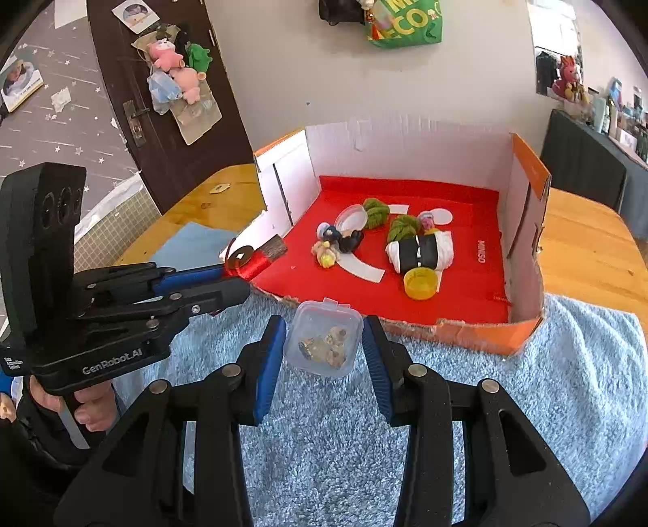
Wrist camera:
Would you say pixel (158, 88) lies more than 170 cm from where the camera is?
no
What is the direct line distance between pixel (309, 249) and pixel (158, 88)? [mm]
1243 mm
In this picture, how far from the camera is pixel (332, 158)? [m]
0.334 m
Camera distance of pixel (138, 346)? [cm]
8.3 cm
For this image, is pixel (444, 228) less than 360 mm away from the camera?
yes
